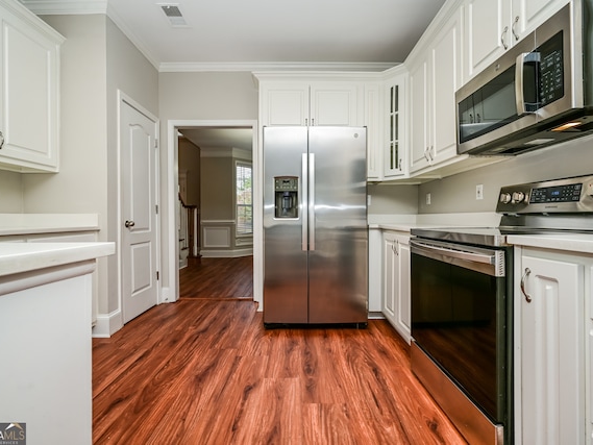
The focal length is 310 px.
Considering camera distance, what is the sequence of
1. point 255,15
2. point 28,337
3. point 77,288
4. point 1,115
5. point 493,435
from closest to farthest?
1. point 28,337
2. point 77,288
3. point 493,435
4. point 1,115
5. point 255,15

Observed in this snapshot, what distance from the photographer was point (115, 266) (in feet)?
8.44

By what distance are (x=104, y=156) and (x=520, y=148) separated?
2916 mm

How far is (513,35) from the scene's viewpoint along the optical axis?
1455 mm

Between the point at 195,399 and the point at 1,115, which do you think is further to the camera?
the point at 1,115

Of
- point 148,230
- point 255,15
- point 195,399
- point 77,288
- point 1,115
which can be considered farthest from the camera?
point 148,230

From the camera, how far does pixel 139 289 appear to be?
9.79ft

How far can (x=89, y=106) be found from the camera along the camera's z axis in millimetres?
2444

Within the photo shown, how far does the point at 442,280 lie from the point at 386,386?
71 centimetres

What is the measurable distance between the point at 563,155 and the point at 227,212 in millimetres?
6205

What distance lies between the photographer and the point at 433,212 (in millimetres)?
2946

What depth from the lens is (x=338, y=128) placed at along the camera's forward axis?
2.65 m

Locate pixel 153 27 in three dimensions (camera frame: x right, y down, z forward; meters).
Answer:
(-1.30, -1.78, 2.76)

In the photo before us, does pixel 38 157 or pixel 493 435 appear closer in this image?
pixel 493 435

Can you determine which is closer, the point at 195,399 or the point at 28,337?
the point at 28,337

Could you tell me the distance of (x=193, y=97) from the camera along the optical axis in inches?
135

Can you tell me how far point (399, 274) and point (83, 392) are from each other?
212 cm

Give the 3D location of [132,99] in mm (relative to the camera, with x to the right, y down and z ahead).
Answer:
(-1544, -1160, 2855)

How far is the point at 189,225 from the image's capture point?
666cm

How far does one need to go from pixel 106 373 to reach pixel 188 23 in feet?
9.30

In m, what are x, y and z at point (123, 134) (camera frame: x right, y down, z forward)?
(-1.55, -0.78, 2.71)

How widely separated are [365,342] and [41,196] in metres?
2.85

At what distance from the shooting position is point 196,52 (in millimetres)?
3190
